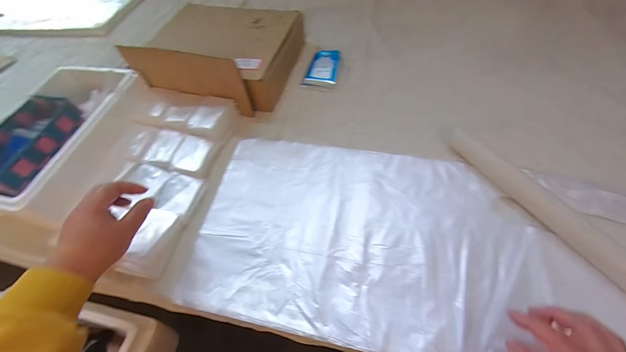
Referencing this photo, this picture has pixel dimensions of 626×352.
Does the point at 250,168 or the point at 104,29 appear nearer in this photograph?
the point at 250,168

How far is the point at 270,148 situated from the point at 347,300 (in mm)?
294

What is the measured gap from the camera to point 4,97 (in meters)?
0.711

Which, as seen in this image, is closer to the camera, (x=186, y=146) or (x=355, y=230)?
(x=355, y=230)

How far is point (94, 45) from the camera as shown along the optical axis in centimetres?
73.8

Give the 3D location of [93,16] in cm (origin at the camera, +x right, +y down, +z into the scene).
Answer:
(-69.2, -50.2, 88.5)

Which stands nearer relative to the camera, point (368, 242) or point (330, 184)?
point (368, 242)

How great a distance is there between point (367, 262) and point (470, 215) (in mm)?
174

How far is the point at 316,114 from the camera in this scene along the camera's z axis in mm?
566

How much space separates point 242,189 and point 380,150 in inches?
9.97

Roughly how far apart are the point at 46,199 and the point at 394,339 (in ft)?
2.140

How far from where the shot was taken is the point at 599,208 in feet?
1.289

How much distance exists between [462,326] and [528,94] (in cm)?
45.9

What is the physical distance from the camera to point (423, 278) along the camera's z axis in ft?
1.256

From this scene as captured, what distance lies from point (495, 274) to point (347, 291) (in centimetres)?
19.9

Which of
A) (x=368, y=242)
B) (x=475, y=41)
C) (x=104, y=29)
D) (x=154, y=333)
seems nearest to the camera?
(x=368, y=242)

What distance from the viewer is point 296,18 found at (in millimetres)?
624

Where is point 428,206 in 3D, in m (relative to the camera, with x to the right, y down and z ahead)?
(0.179, 0.048, 0.438)

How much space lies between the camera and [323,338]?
35.4cm

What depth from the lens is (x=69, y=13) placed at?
0.884 meters

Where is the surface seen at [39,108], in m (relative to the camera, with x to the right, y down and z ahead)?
(-0.521, -0.129, 0.536)

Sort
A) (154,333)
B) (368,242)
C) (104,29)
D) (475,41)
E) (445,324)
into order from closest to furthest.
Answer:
(445,324) → (368,242) → (154,333) → (475,41) → (104,29)

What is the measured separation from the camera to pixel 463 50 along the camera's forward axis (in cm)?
63.7
